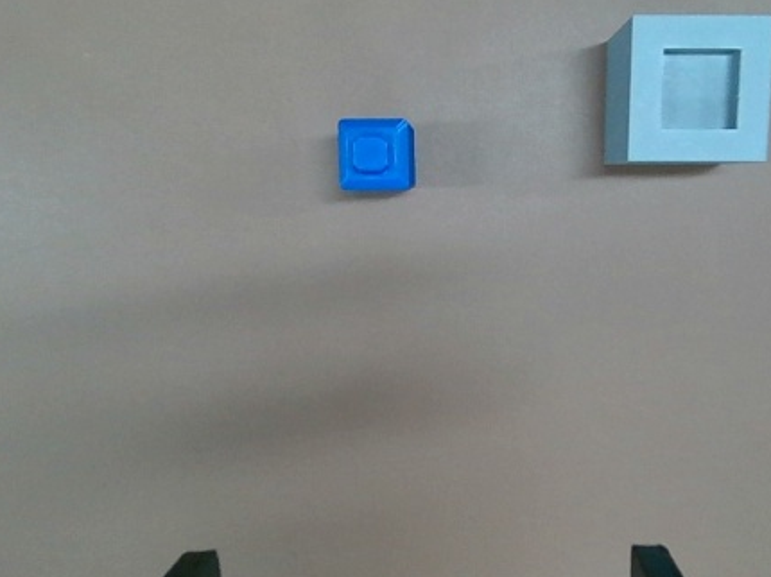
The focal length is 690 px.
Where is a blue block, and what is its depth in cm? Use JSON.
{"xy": [689, 76], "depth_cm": 44.0}
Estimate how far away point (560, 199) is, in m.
0.52
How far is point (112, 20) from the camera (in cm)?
49.2
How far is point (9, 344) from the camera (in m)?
0.53
